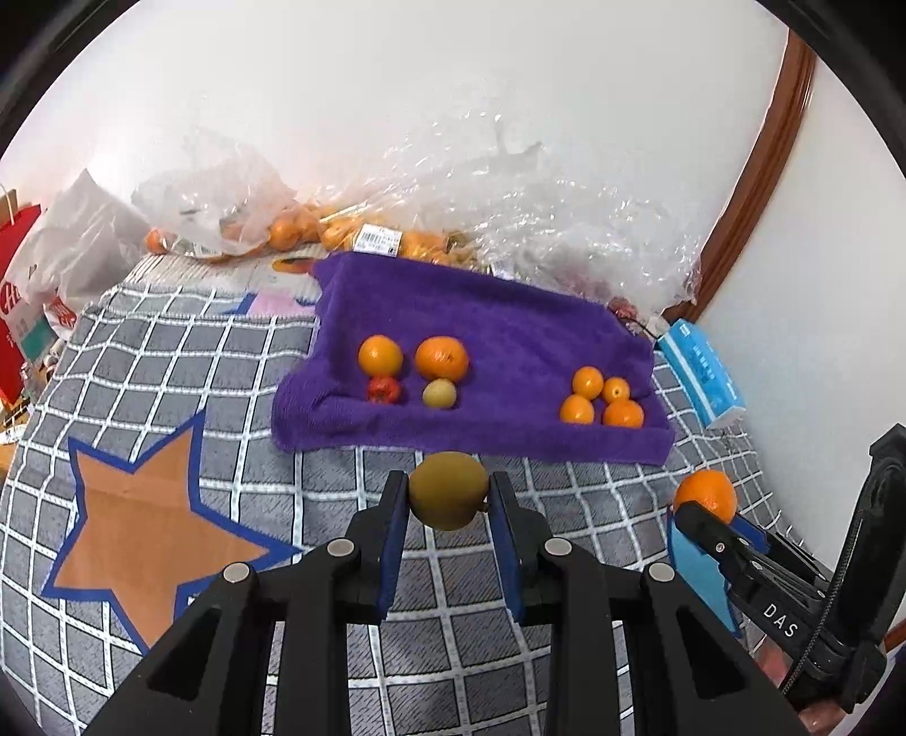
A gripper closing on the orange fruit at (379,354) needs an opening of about 34 mm.
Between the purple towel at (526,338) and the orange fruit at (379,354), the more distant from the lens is the purple towel.
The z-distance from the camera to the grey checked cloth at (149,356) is 215 mm.
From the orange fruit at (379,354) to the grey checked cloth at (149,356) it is 208 mm.
